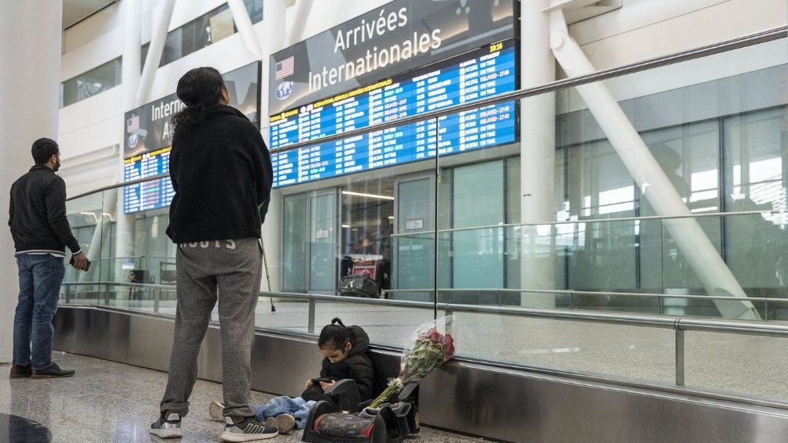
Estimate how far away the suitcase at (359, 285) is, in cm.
367.8
